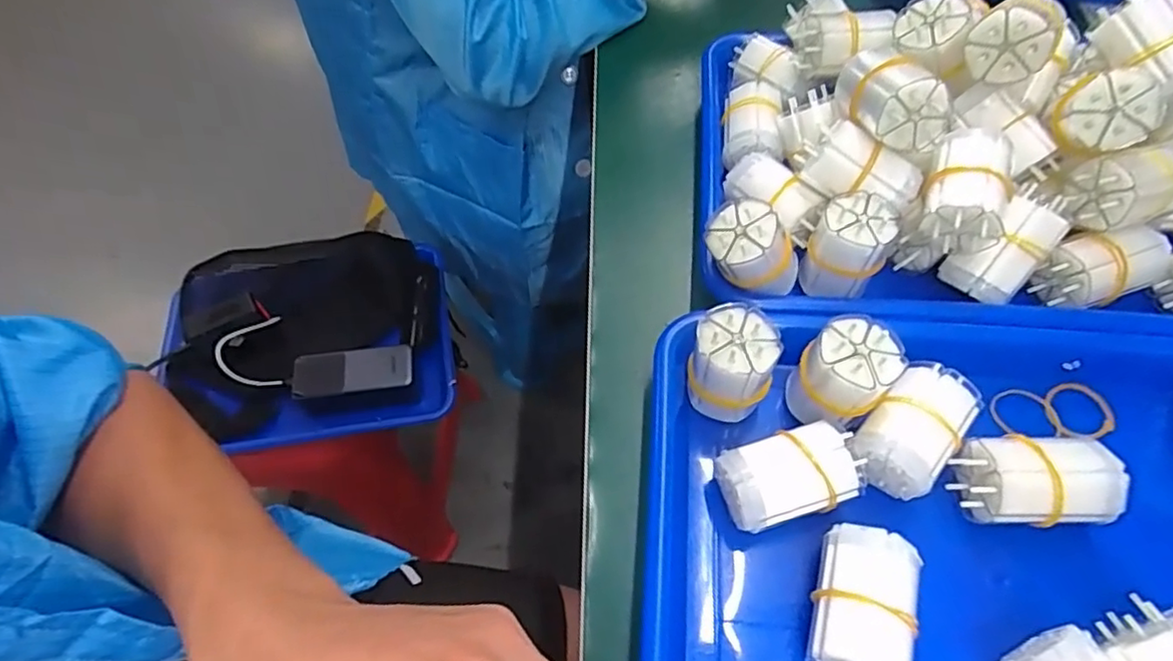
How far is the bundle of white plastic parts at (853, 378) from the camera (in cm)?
30.8
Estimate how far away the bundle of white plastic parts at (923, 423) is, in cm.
30.5
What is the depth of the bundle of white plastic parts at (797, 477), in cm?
29.5
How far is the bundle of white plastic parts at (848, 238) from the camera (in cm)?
34.8
